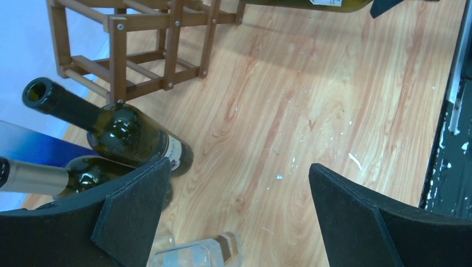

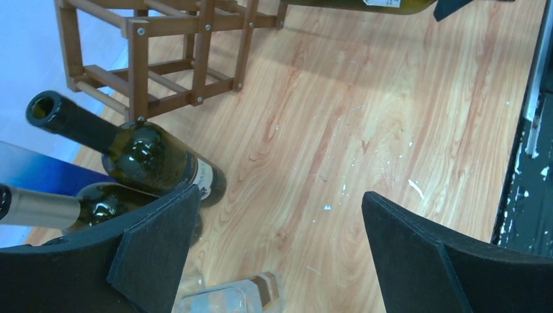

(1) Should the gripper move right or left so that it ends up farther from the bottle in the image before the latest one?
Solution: Right
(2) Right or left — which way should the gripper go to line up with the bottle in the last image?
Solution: Left
